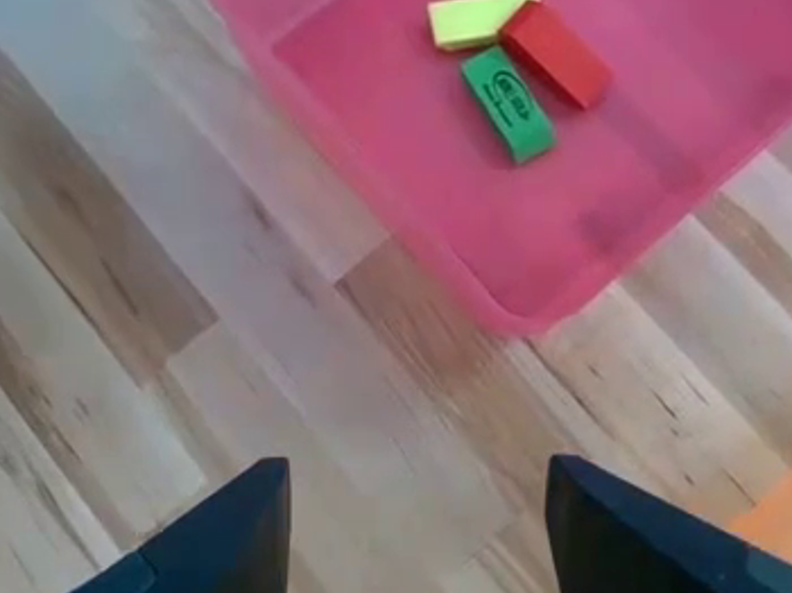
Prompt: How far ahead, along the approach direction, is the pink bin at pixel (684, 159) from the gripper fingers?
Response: 9in.

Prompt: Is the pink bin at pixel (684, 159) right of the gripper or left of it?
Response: Right.

